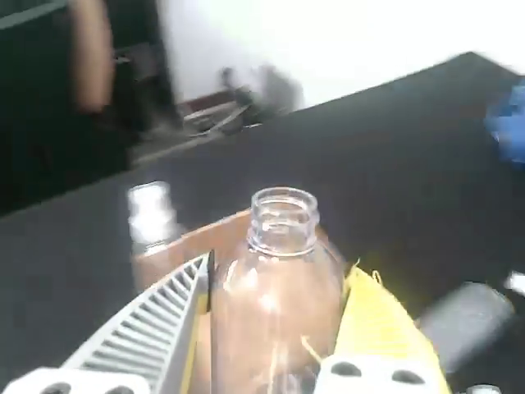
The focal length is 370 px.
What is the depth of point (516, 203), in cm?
42.1
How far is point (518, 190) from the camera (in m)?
0.43
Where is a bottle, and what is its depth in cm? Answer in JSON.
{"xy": [277, 299], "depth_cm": 10.3}
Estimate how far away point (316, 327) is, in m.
0.10
